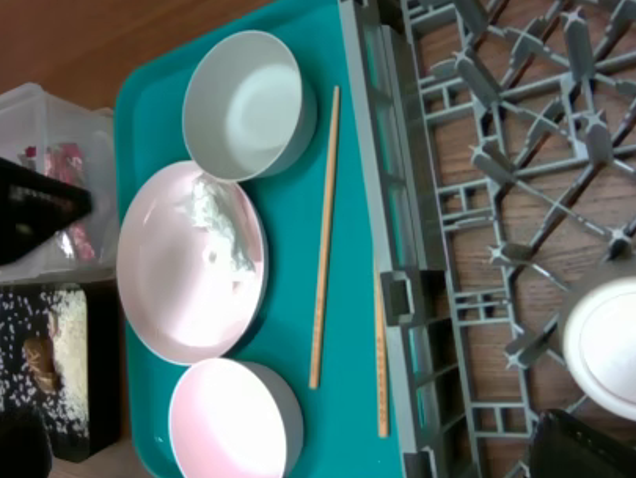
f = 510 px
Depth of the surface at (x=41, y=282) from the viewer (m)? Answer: 0.558m
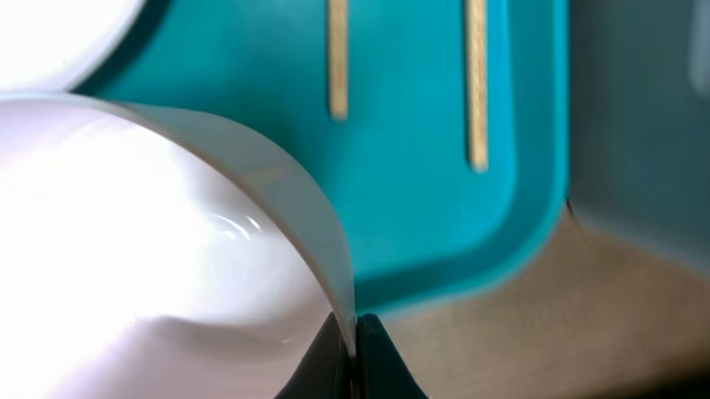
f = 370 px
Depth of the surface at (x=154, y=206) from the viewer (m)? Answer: 0.130m
